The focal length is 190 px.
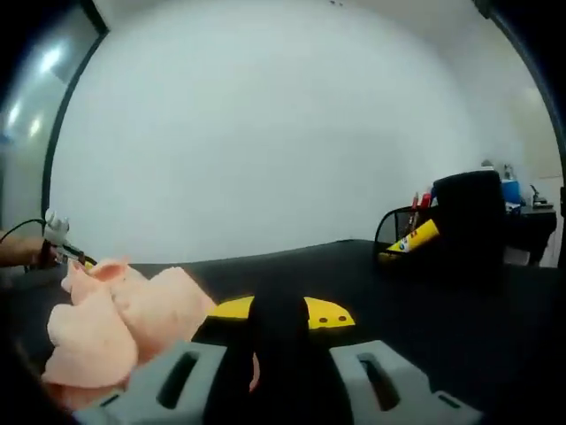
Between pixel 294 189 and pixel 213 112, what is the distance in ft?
1.156

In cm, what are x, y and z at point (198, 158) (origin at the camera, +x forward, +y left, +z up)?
(49.2, 24.3, 15.7)

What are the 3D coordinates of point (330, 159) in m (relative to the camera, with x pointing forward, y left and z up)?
(0.550, -0.150, 0.164)

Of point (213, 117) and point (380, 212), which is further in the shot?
point (380, 212)

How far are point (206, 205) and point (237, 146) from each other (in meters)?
0.192

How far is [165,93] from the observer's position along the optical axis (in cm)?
46.6

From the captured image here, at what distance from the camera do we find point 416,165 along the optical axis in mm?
606

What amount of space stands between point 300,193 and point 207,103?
42.0cm

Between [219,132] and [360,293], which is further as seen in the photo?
[219,132]

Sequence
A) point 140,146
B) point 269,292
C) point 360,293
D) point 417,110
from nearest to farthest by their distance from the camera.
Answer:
point 360,293 < point 269,292 < point 140,146 < point 417,110

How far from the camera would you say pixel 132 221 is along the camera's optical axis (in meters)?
0.452

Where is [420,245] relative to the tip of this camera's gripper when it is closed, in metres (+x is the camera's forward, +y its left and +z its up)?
(0.088, -0.192, 0.007)

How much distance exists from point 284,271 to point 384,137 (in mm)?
595

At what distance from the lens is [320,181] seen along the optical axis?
0.545 metres

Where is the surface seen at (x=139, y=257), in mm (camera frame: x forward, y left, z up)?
(455, 454, -142)

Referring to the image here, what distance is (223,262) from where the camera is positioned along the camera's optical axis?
46.7cm

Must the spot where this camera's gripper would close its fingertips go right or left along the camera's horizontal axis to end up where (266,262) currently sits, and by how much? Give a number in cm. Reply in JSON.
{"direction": "left", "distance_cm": 4.6}

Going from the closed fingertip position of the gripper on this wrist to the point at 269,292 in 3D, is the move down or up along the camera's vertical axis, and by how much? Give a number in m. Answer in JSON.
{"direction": "down", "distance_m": 0.059}

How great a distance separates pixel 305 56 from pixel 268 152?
466 millimetres

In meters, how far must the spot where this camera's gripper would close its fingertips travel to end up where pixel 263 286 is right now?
0.166

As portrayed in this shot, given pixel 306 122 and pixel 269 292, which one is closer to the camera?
pixel 269 292

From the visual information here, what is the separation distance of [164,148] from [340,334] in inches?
24.37

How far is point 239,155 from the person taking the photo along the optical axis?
0.510m

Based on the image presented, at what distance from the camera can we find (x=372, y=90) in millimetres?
582

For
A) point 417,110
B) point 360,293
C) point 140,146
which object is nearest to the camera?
point 360,293

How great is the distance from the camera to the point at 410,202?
23.60 inches

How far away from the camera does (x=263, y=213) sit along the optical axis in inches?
20.46
